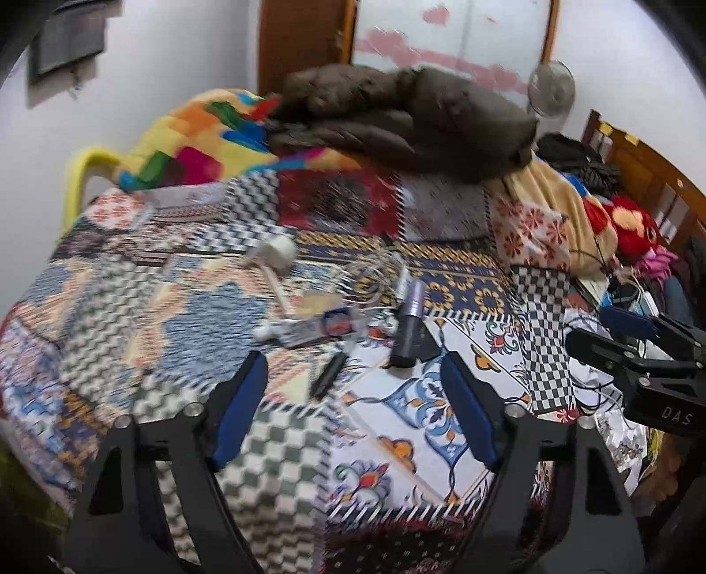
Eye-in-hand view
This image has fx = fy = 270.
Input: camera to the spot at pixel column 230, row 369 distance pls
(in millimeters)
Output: Seen from the camera, the spot at pixel column 230, row 369 lies at a depth of 222 mm.
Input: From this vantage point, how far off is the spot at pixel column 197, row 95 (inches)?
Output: The spot at pixel column 197, row 95 appears at a camera distance of 51.6 in.
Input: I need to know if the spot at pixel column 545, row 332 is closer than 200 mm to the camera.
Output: nope
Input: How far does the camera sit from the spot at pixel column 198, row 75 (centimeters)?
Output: Measured from the camera, the spot at pixel column 198, row 75 is 122.4 cm away.
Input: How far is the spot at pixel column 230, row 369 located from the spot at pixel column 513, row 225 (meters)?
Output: The spot at pixel column 513, row 225 lies at a distance from the spot at pixel column 230, row 369 of about 0.434 m.
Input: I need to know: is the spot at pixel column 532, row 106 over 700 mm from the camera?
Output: yep
